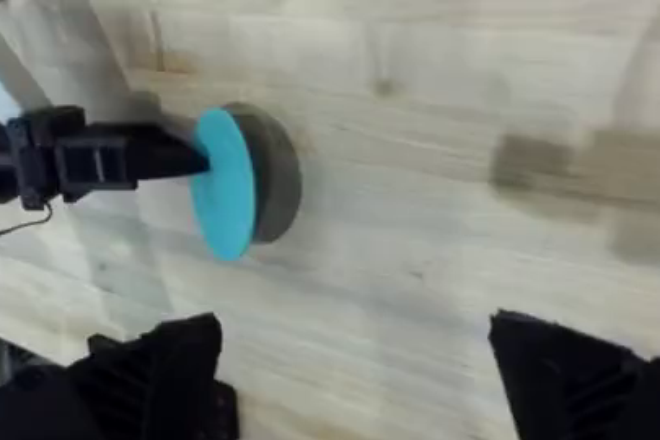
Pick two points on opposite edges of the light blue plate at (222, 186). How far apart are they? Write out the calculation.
Real size ≈ 11.5 cm
Edge pixels: (224, 110), (224, 259)
Apparent size = 259 - 110 = 149 px
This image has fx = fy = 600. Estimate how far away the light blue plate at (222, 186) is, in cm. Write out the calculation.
Distance from the camera = focal length · real size / apparent size = 600 · 11.5 / 149 = 46.3 cm
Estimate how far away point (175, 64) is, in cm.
46.9
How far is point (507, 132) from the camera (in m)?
0.36
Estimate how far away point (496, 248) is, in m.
0.39
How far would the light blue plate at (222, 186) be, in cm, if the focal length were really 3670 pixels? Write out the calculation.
Distance from the camera = focal length · real size / apparent size = 3670 · 11.5 / 149 = 283.3 cm
